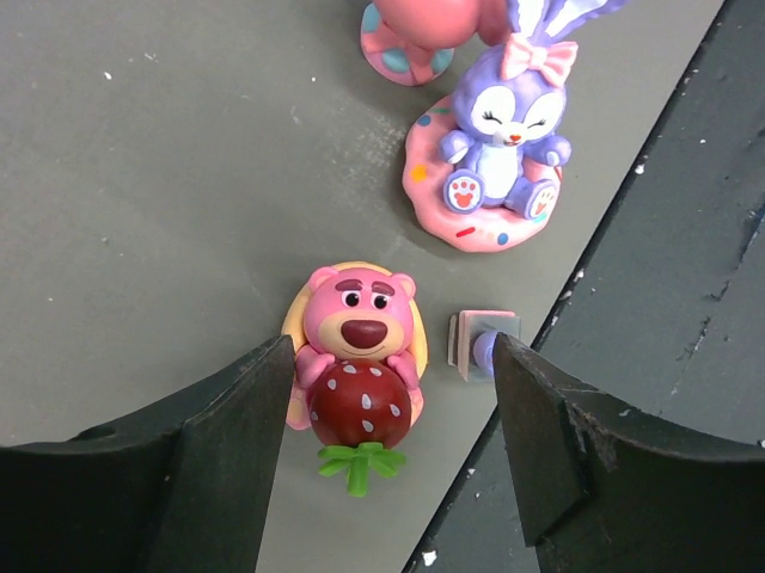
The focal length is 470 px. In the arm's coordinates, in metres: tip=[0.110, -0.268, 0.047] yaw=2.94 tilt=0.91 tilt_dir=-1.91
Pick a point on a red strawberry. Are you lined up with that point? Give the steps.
Red strawberry: pixel (360, 408)
Where the gripper would land if it went straight down: (391, 347)
Error right in the picture ≈ -0.012 m
Error up in the picture ≈ -0.015 m
Picture right, in the arm's axes = (cos(yaw), sin(yaw)) = (cos(2.94), sin(2.94)) = (-0.980, 0.200)
Picture up, in the arm's axes = (-sin(yaw), cos(yaw)) = (-0.200, -0.980)
Move = error right × picture right + error up × picture up = -0.012 × (-0.980, 0.200) + (-0.015) × (-0.200, -0.980) = (0.015, 0.012) m
New position = tip + move = (0.110, -0.268) + (0.015, 0.012) = (0.125, -0.256) m
Length of the move = √(0.015² + 0.012²) = 0.019 m
Lined up (within 0.02 m)? 0.019 < 0.02, so yes
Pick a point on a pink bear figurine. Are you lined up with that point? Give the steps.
Pink bear figurine: pixel (410, 36)
Where the gripper would land if it went straight down: (391, 347)
Error right in the picture ≈ 0.006 m
Error up in the picture ≈ 0.101 m
Picture right, in the arm's axes = (cos(yaw), sin(yaw)) = (cos(2.94), sin(2.94)) = (-0.980, 0.200)
Picture up, in the arm's axes = (-sin(yaw), cos(yaw)) = (-0.200, -0.980)
Move = error right × picture right + error up × picture up = 0.006 × (-0.980, 0.200) + 0.101 × (-0.200, -0.980) = (-0.026, -0.098) m
New position = tip + move = (0.110, -0.268) + (-0.026, -0.098) = (0.084, -0.366) m
Length of the move = √((-0.026)² + (-0.098)²) = 0.101 m
Lined up (within 0.02 m)? 0.101 ≥ 0.02, so no
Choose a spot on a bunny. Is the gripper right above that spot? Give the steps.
Bunny: pixel (508, 98)
Where the gripper would land if it went straight down: (391, 347)
Error right in the picture ≈ 0.034 m
Error up in the picture ≈ 0.077 m
Picture right, in the arm's axes = (cos(yaw), sin(yaw)) = (cos(2.94), sin(2.94)) = (-0.980, 0.200)
Picture up, in the arm's axes = (-sin(yaw), cos(yaw)) = (-0.200, -0.980)
Move = error right × picture right + error up × picture up = 0.034 × (-0.980, 0.200) + 0.077 × (-0.200, -0.980) = (-0.049, -0.069) m
New position = tip + move = (0.110, -0.268) + (-0.049, -0.069) = (0.061, -0.337) m
Length of the move = √((-0.049)² + (-0.069)²) = 0.085 m
Lined up (within 0.02 m)? 0.085 ≥ 0.02, so no
